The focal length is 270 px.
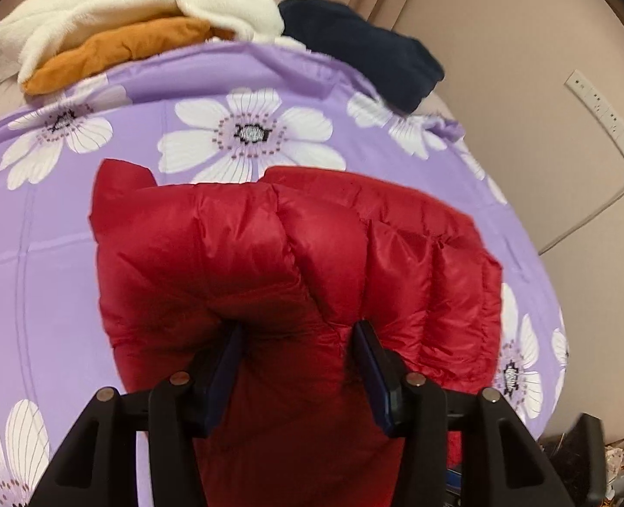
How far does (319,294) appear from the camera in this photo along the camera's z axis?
108 millimetres

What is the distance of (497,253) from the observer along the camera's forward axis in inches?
14.32

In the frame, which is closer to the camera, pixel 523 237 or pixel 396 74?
pixel 396 74

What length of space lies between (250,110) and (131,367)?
14.03 inches

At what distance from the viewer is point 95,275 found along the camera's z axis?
0.167 meters

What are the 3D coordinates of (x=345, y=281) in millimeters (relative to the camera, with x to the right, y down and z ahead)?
(14, 11, 111)

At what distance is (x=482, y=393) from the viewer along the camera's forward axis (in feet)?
0.212

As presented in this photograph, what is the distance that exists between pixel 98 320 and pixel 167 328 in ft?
0.378

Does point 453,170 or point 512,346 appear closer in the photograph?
point 512,346

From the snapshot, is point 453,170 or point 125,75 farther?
point 453,170

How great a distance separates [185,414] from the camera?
0.060m

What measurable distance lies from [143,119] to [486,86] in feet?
3.776

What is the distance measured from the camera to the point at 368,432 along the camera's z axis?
0.092 meters

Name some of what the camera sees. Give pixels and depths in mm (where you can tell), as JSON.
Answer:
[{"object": "dark navy garment", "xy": [366, 51], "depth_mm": 368}, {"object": "cream fleece garment", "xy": [127, 12]}, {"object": "folded mustard-orange garment", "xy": [118, 51]}, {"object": "white power strip", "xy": [604, 116]}, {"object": "jacket", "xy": [282, 255], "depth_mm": 100}]

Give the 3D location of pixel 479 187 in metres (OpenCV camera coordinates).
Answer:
(0.339, -0.134, 0.454)

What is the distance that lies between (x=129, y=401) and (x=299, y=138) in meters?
0.343

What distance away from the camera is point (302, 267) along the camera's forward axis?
104mm

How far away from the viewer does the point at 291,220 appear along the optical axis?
0.342 ft
